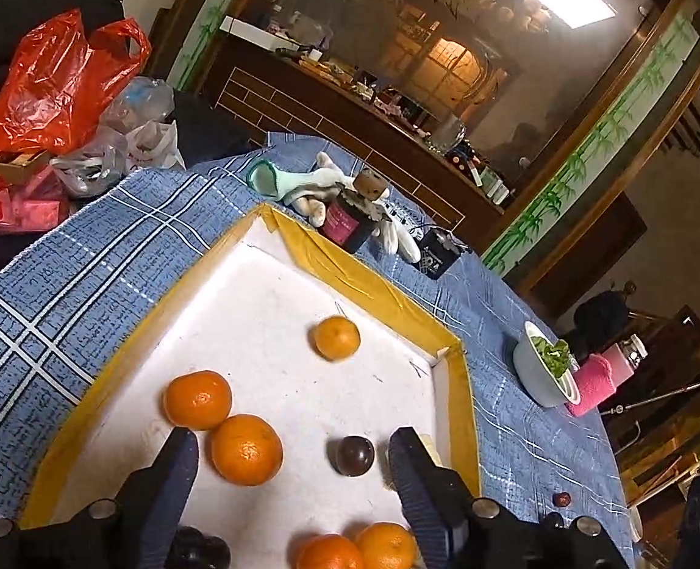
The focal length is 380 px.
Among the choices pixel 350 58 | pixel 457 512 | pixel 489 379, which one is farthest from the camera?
pixel 350 58

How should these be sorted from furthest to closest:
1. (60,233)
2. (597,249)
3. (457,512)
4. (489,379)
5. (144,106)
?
(597,249), (144,106), (489,379), (60,233), (457,512)

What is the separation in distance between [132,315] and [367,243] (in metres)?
0.33

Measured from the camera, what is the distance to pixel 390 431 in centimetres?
25.9

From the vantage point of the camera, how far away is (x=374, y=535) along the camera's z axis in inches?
6.32

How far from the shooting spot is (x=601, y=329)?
2.72m

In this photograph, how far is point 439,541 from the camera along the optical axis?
0.07 meters

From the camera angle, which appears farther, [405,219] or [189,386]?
[405,219]

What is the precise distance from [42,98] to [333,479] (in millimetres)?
756

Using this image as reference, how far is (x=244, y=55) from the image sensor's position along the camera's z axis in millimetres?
1090

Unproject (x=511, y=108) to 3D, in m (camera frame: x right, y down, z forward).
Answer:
(0.615, -0.663, 1.200)

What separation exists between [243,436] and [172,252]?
14.8cm

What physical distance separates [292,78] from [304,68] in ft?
0.18

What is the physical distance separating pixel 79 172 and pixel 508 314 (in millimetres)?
834

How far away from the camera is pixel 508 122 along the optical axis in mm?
1224

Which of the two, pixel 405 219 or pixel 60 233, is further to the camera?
pixel 405 219

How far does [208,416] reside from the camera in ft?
0.51

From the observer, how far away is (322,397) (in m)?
0.24

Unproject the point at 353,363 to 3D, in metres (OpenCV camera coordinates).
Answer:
(0.004, 0.061, 0.287)

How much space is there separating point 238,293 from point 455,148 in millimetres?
1194

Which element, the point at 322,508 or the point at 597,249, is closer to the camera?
the point at 322,508

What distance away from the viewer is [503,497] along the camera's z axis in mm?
288

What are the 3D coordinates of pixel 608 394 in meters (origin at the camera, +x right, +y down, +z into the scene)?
(0.471, 0.172, 0.532)
